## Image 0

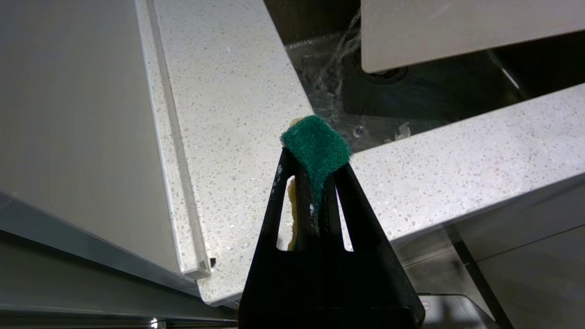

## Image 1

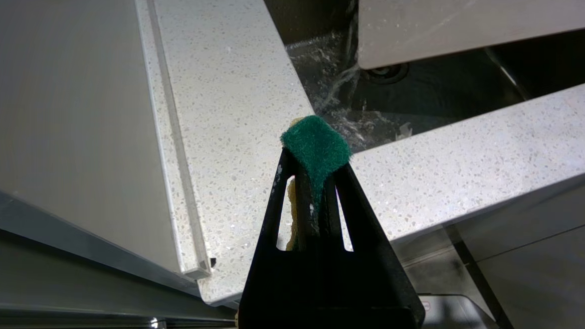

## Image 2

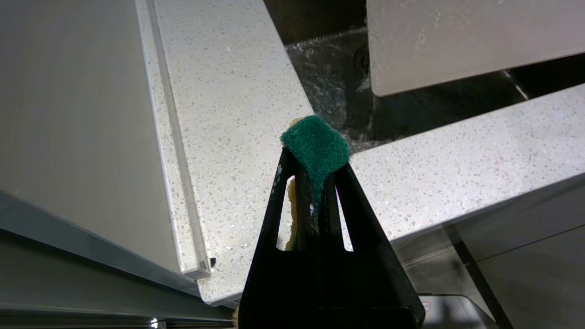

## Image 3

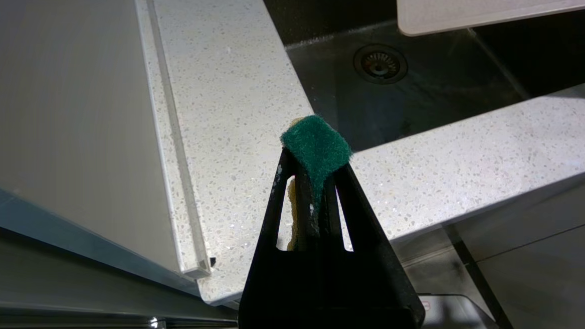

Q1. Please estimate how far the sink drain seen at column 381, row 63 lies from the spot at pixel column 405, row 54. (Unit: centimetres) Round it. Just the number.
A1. 6

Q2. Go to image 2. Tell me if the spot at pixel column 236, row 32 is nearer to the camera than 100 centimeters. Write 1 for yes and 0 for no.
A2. 1

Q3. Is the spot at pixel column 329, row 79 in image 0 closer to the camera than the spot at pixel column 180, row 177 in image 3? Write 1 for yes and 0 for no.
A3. 0

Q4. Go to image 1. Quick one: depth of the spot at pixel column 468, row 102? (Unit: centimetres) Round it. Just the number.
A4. 67

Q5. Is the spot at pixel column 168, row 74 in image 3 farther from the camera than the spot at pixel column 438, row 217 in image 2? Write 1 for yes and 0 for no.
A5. 1

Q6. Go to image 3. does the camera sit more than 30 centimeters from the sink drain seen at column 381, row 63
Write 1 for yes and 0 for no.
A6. 1

